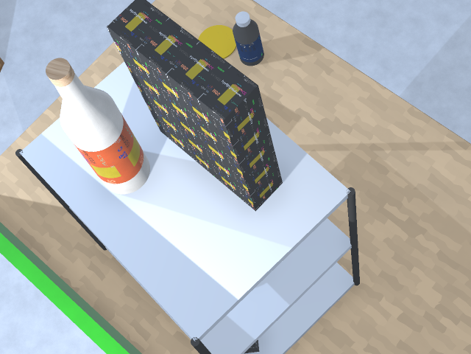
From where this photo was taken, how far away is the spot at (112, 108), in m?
Roughly 1.09 meters.
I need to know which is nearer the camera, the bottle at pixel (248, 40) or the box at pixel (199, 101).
The box is the nearer one.
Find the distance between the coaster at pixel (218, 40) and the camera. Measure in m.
It's about 1.88 meters away.
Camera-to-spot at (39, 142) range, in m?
Roughly 1.31 meters from the viewpoint.
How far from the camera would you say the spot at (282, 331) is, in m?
It's roughly 1.59 meters from the lens.
